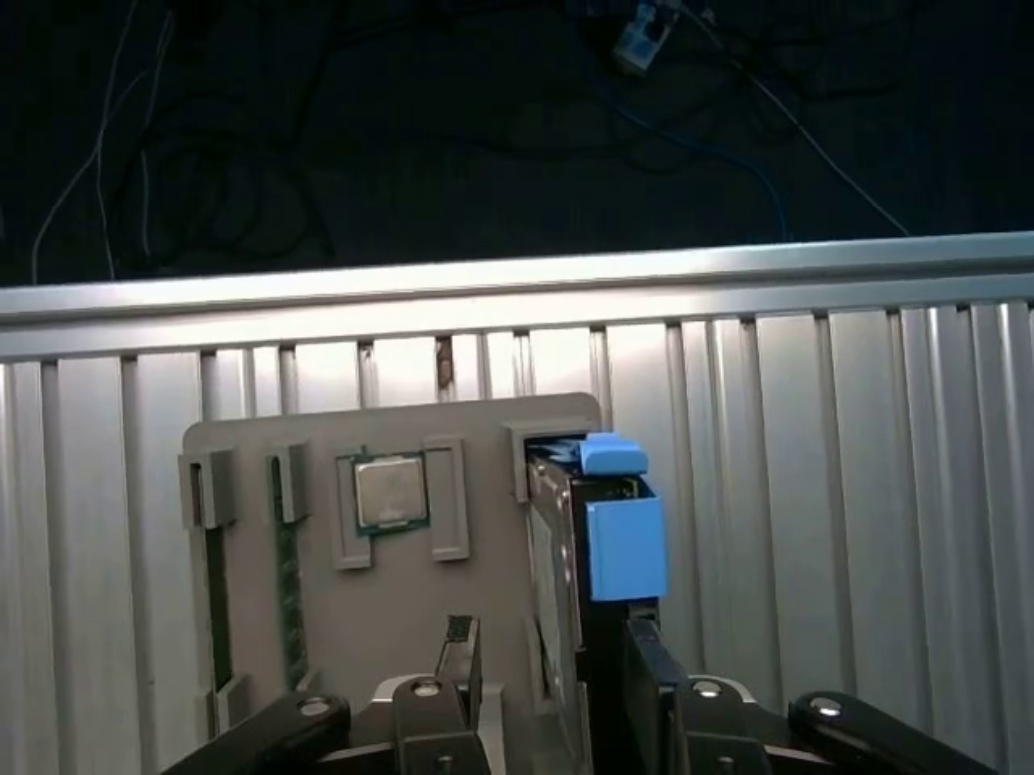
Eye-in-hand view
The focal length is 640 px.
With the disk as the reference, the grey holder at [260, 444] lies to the left in the picture.
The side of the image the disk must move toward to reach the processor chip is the left.
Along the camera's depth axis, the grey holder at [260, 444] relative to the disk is farther.
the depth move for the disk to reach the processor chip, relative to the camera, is farther
